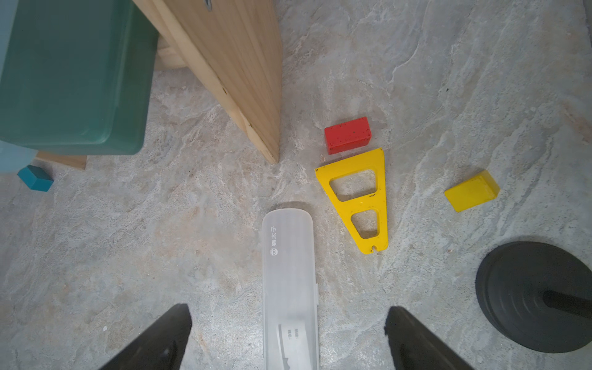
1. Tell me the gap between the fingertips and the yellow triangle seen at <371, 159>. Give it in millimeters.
About 248 mm.
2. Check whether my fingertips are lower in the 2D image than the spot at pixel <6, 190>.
Yes.
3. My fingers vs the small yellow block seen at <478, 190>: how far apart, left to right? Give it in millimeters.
Something like 230 mm to the right.
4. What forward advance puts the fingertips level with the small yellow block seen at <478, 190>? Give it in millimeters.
Looks like 167 mm.
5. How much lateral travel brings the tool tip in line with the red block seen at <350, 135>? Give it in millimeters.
Close to 85 mm to the right.
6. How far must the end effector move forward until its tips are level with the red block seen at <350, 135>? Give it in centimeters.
22.9 cm forward.
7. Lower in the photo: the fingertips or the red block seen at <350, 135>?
The fingertips are lower in the photo.
